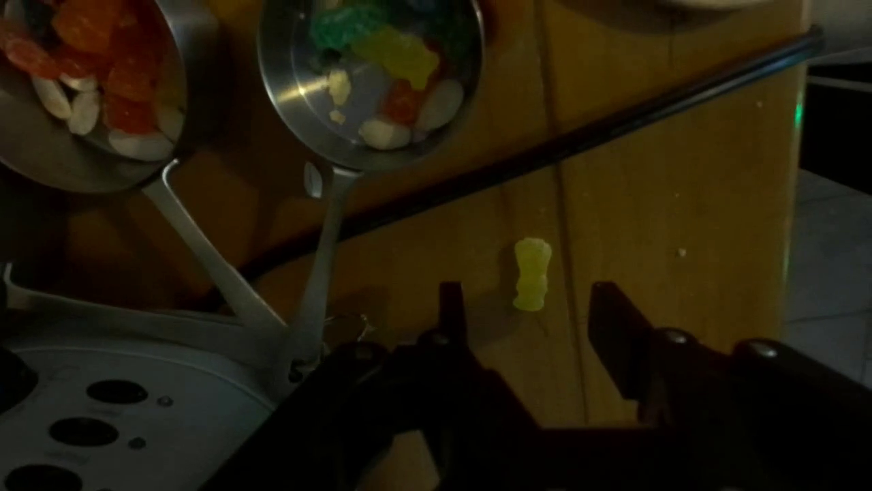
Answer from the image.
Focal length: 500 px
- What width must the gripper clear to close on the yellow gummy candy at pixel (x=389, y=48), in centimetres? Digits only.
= 1.1
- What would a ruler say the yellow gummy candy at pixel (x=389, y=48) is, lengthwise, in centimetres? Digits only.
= 2.1
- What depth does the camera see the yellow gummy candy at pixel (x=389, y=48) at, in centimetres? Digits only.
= 14.4
